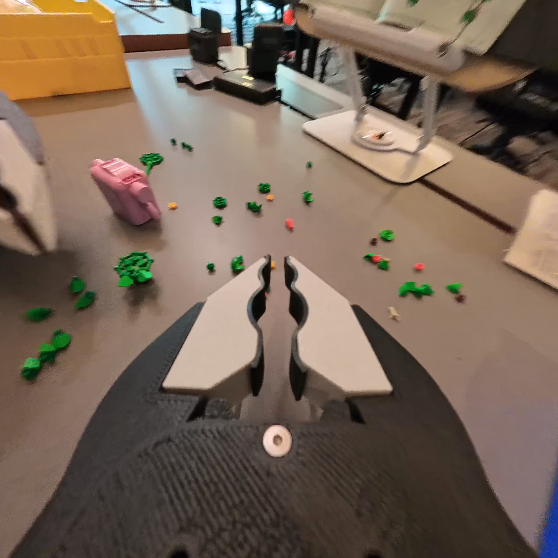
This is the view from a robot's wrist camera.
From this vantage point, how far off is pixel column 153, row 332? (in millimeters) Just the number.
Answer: 184
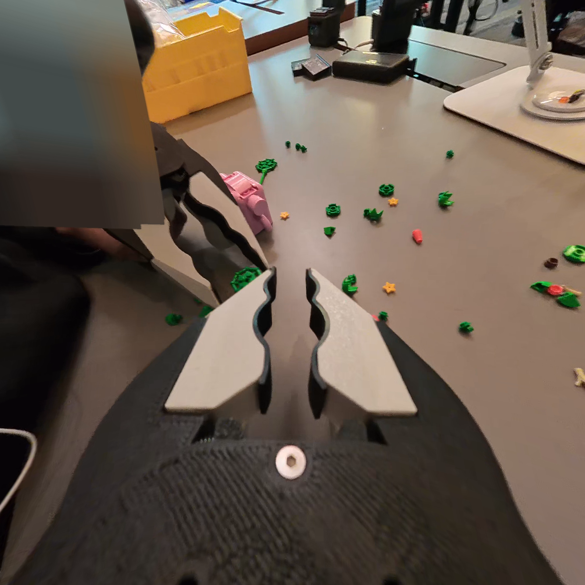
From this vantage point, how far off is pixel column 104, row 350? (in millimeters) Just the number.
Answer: 218
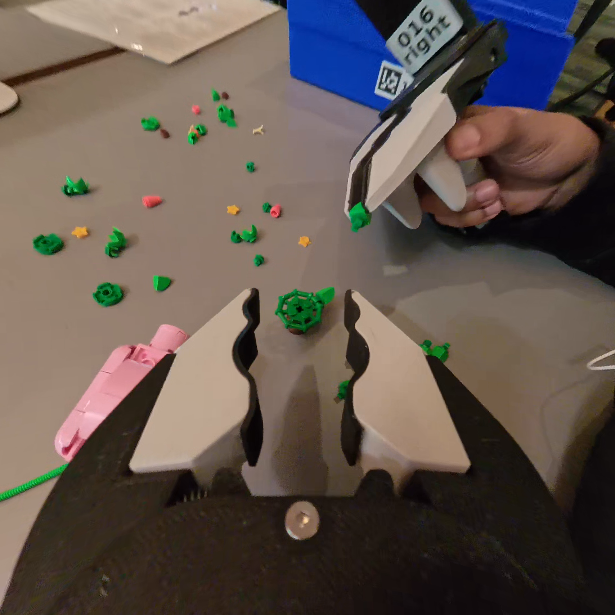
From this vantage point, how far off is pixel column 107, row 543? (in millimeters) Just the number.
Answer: 48
